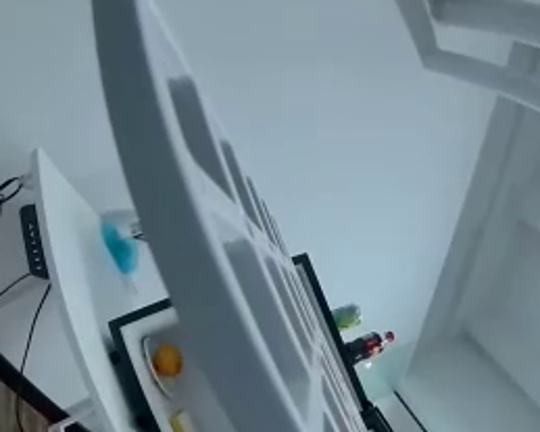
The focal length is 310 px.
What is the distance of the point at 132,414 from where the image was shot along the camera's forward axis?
1.866ft

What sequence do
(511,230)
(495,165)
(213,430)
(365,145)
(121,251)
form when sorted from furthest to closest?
1. (511,230)
2. (495,165)
3. (365,145)
4. (121,251)
5. (213,430)

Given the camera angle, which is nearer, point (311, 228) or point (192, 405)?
point (192, 405)

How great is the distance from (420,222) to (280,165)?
900 millimetres

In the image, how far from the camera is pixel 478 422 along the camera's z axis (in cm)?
193.8

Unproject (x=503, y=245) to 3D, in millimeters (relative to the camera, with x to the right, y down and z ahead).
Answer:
(1893, 105, 2186)

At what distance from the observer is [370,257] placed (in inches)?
65.58

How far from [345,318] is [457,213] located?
139.2 centimetres

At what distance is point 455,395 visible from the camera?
2.234 meters

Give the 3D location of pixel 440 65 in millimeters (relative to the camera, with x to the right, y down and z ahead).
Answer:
(600, -638, 1165)

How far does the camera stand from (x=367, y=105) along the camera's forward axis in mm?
1263

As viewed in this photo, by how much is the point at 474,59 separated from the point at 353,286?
1247 millimetres

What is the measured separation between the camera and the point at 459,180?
5.349 ft

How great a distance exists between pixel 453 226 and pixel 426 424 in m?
1.829

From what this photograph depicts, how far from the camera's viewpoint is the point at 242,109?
114.0 centimetres

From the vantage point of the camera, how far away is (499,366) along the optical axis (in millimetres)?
2283

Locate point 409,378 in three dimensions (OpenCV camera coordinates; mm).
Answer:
(1295, 1523, 2530)

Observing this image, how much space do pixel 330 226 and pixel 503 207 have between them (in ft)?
4.847

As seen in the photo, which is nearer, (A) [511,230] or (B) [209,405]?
(B) [209,405]

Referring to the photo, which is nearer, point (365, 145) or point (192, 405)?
point (192, 405)

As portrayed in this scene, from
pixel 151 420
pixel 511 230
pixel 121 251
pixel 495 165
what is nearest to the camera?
pixel 151 420

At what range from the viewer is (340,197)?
142.7 cm

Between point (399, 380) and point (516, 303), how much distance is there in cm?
137.2
